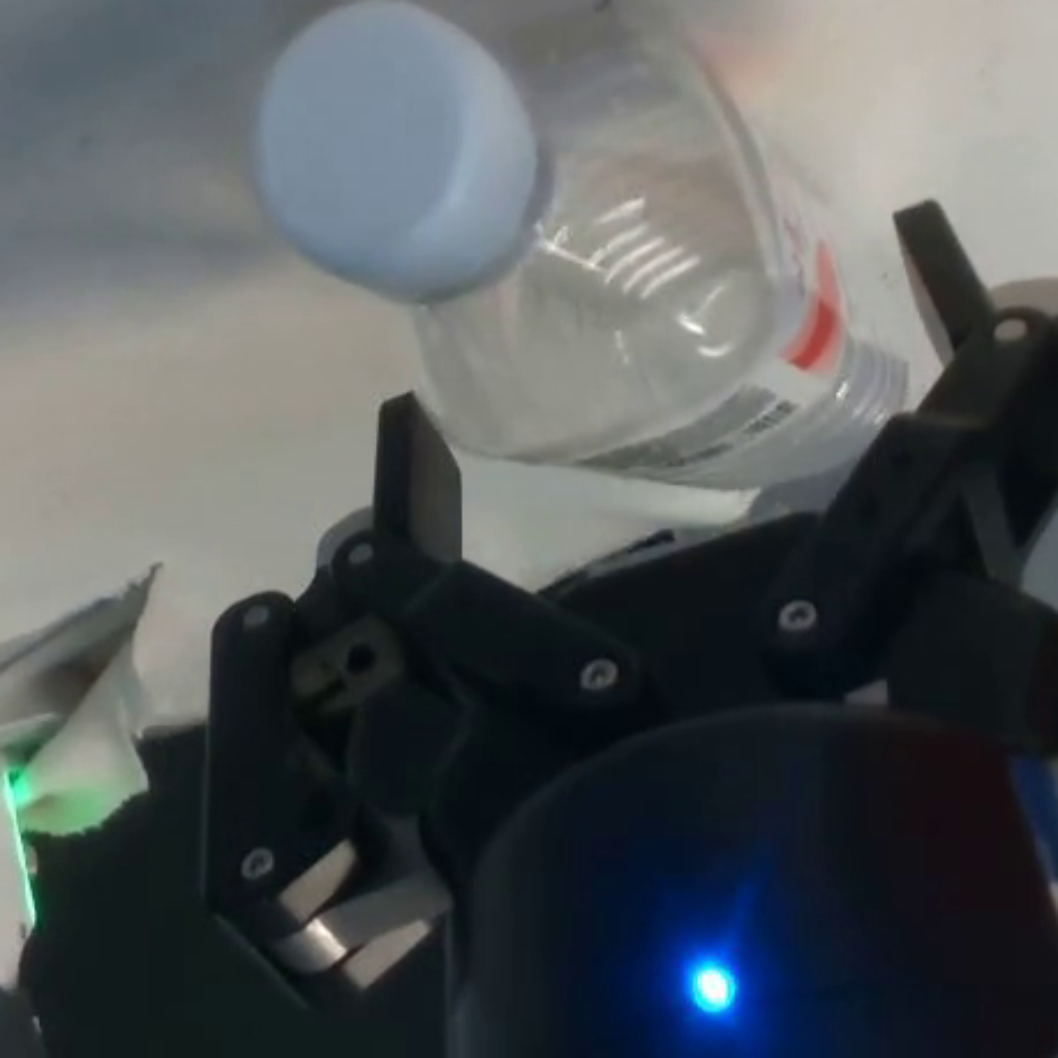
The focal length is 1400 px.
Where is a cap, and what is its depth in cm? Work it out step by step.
Position in the image: (396, 139)
Edge pixels: (264, 90), (530, 208)
Apparent span = √((530 − 264)² + (208 − 90)²) = 291 px
Physical span ≈ 3.4 cm
Depth = focal length × physical span ÷ apparent span = 1400 × 3.4 ÷ 291 = 16.4 cm
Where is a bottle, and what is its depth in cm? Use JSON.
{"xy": [615, 273], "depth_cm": 19.4}
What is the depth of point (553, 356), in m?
0.203
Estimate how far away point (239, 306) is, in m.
0.282
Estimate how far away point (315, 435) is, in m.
0.390
